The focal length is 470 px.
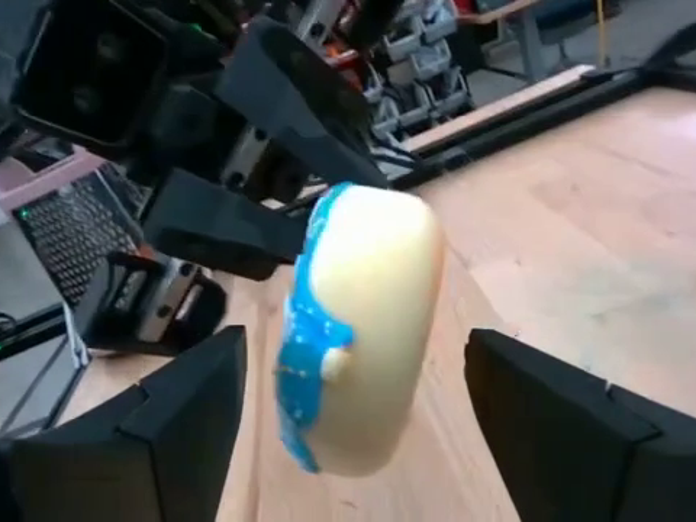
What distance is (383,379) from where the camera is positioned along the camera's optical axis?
0.088 meters

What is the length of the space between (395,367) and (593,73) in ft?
2.142

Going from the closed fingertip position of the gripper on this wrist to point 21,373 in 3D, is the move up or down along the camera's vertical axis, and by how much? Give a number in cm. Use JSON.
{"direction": "down", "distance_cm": 60.8}

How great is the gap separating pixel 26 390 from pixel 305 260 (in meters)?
2.816

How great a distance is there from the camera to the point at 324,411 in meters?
0.089

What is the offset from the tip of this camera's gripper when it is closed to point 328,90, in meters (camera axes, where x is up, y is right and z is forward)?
(0.077, -0.008, 0.051)

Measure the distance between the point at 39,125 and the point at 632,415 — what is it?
0.160m

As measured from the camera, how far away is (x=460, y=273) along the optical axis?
400mm

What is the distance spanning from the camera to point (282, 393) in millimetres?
93

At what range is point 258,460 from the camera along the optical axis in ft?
1.006

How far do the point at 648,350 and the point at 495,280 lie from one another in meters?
0.120

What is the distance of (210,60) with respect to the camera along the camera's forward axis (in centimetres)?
16.1

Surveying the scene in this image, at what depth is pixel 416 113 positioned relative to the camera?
2048mm

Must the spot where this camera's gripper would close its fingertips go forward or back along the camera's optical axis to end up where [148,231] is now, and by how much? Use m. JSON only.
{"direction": "forward", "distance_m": 0.040}

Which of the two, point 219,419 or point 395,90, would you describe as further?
point 395,90

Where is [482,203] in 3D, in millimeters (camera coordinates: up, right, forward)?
(57, 131, 482)

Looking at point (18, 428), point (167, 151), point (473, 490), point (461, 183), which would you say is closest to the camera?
point (167, 151)

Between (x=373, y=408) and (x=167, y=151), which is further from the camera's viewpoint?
(x=167, y=151)

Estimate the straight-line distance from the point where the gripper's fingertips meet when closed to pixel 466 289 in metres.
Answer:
0.284

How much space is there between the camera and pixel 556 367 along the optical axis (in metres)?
0.086

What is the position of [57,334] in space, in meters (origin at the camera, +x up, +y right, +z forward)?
(-0.101, -0.402, 0.618)

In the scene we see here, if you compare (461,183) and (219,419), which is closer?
(219,419)

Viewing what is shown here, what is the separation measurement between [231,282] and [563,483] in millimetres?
497

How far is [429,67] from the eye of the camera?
1.960 m

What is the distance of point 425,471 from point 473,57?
10.552 ft

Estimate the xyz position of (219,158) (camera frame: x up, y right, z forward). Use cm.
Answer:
(3.7, -4.6, 16.7)

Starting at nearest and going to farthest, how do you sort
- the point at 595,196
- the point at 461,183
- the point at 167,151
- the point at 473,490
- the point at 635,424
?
the point at 635,424
the point at 167,151
the point at 473,490
the point at 595,196
the point at 461,183
